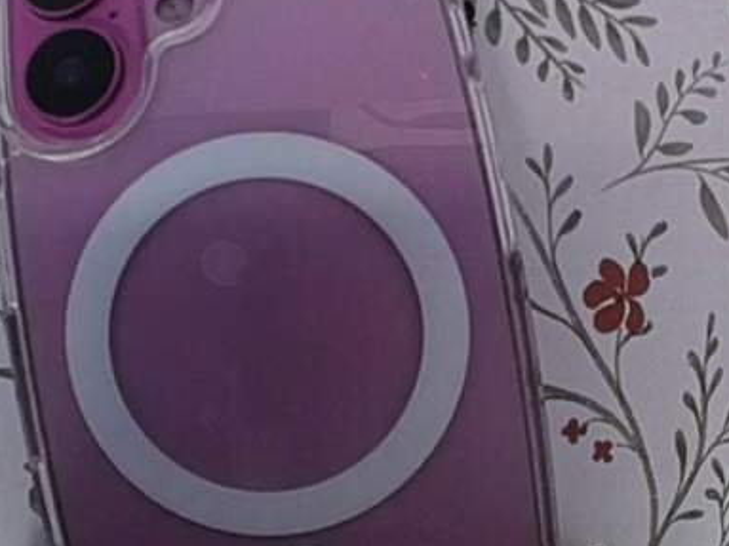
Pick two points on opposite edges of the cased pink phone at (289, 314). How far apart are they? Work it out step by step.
Physical span ≈ 8.0 cm
Endpoints: (18, 356), (519, 279)
Span in pixels = √((519 - 18)² + (356 - 279)²) = 507 px
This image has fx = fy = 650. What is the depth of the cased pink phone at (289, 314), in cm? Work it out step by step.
Distance = focal length · physical span / span in pixels = 650 · 8.0 / 507 = 10.3 cm
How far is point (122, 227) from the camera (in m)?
0.098
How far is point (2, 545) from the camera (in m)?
0.095
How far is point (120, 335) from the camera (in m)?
0.096
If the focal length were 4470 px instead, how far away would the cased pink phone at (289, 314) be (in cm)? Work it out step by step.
Distance = focal length · physical span / span in pixels = 4470 · 8.0 / 507 = 70.5 cm
